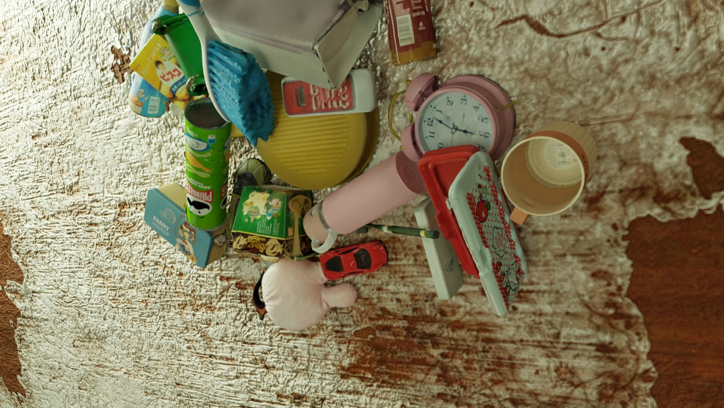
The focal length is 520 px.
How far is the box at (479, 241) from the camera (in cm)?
61.1
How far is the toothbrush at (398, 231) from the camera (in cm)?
71.7
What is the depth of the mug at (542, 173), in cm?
57.3
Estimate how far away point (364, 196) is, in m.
0.701
